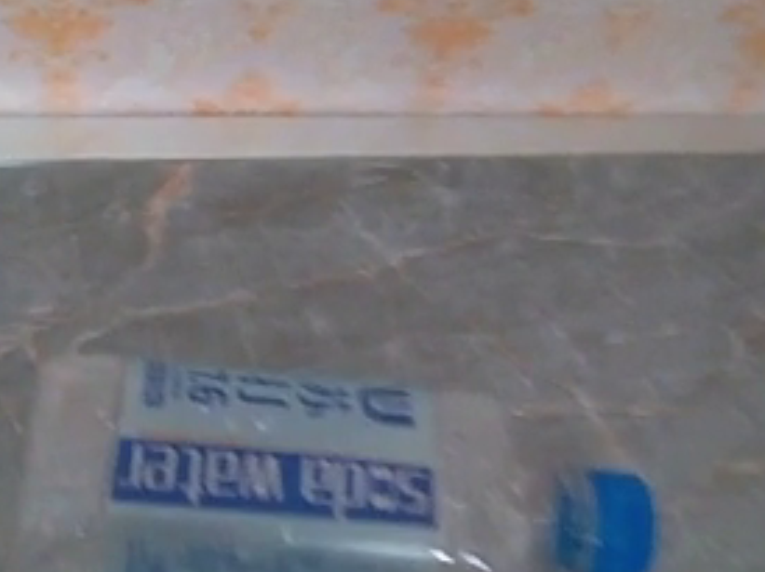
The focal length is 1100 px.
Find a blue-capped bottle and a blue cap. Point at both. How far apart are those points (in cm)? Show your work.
Blue-capped bottle: at (280, 503), depth: about 25.2 cm
Blue cap: at (604, 503), depth: about 28.5 cm
Difference across the image: about 8.2 cm
Depth difference = 28.5 - 25.2 = 3.3 cm
Straight-line distance = sqrt(difference across the image^2 + depth difference^2) = sqrt(8.2^2 + 3.3^2) = 8.8 cm
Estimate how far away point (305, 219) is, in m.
0.378
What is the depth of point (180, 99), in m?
0.414
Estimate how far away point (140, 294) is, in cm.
34.7
